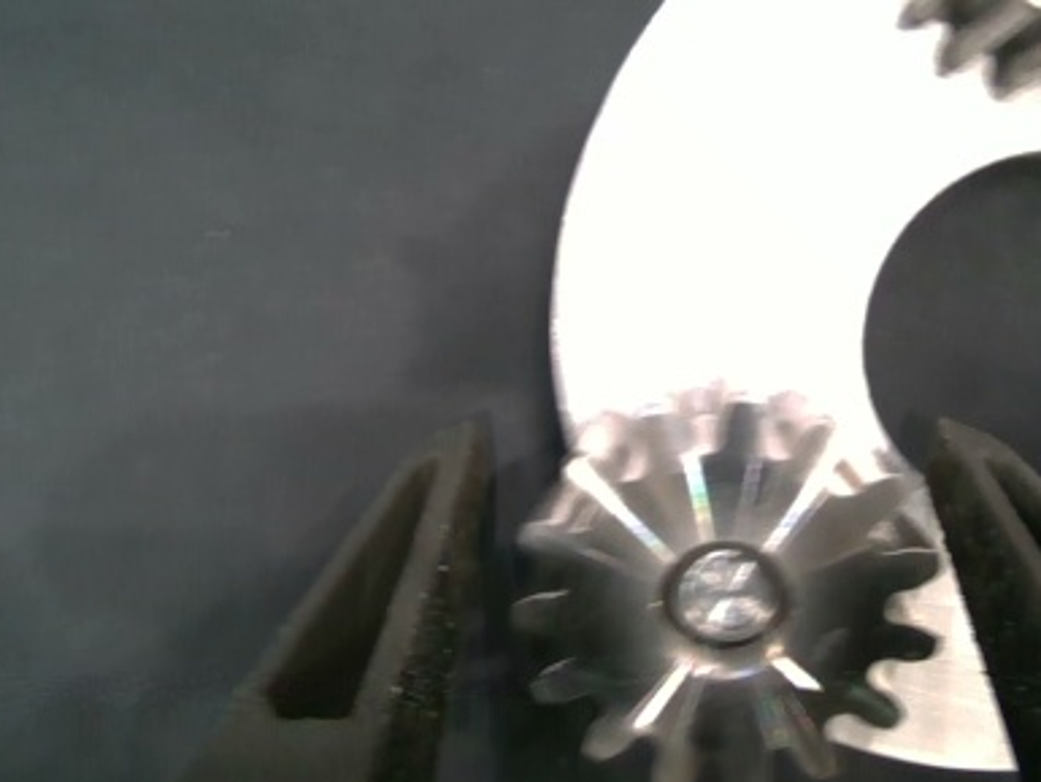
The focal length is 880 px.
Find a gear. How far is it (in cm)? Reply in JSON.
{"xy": [723, 542], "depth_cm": 10.2}
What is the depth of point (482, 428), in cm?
12.5
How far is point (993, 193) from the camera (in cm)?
12.4
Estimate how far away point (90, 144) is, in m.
0.130
